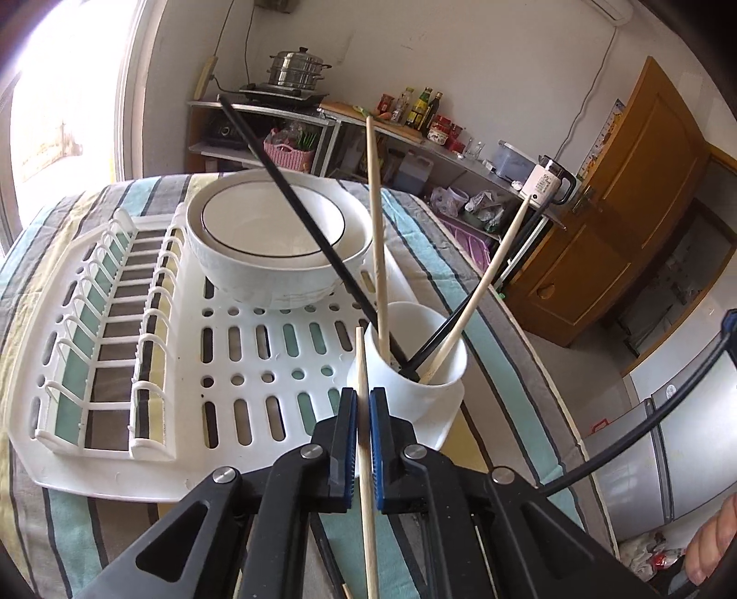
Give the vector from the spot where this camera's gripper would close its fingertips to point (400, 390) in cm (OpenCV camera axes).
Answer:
(2.0, 0.4, 3.0)

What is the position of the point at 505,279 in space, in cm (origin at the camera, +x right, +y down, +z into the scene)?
(78.1, -23.9, 143.5)

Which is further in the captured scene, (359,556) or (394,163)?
(394,163)

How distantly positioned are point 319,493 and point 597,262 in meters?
1.82

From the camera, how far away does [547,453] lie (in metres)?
0.24

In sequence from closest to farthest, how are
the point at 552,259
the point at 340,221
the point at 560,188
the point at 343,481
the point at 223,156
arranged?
1. the point at 343,481
2. the point at 340,221
3. the point at 560,188
4. the point at 223,156
5. the point at 552,259

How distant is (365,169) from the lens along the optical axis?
1330 millimetres

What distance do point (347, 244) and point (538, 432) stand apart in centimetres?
27.5

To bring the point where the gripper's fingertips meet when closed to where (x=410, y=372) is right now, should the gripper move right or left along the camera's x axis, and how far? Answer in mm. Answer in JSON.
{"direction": "right", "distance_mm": 32}

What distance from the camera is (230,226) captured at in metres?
0.21

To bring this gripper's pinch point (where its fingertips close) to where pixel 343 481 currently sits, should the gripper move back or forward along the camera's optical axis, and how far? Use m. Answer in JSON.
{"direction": "back", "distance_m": 0.059}

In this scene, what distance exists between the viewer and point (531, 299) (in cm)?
148.6

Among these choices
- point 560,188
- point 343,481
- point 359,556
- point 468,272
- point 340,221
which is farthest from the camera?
point 560,188

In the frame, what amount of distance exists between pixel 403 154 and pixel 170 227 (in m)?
1.36

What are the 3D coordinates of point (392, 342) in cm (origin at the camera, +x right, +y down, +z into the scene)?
(1.8, 1.3, 18.5)

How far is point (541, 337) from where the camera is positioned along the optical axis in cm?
169.6

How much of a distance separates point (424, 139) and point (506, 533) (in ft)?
4.47

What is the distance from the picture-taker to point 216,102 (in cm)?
82.7

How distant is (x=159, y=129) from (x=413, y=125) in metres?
1.23

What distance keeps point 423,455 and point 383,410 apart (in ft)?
0.09

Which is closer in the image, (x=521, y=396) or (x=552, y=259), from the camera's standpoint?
(x=521, y=396)

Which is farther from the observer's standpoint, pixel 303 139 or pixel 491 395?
pixel 303 139

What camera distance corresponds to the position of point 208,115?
3.196 ft

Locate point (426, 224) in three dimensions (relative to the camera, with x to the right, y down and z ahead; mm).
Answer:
(107, -171, 463)

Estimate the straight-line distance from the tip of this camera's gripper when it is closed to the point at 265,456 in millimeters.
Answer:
84

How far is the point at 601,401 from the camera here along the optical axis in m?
1.54

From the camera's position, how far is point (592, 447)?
80.6cm
